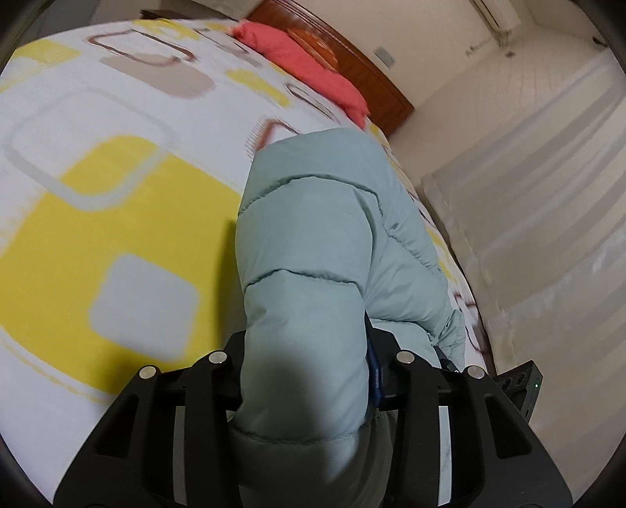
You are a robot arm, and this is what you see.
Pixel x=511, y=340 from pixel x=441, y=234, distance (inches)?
22.4 in
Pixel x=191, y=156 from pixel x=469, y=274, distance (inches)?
36.2 in
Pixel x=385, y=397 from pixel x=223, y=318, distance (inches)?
5.0 in
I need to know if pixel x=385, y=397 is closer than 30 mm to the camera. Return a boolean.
False
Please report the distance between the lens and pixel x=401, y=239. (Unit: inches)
5.8 in
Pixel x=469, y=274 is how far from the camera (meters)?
0.774 m
